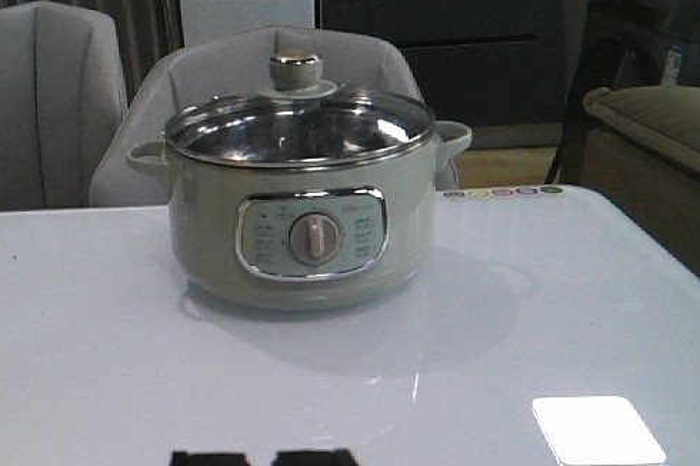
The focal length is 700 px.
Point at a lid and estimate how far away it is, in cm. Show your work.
Position in the image: (222, 126)
Endpoints: (183, 110), (430, 110)
Apparent size = 430 − 183 = 247 px
Real size ≈ 22.9 cm
Depth = focal length × real size ÷ apparent size = 700 × 22.9 ÷ 247 = 64.9 cm
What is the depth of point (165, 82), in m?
0.98
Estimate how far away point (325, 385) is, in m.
0.52
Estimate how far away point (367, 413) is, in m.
0.49
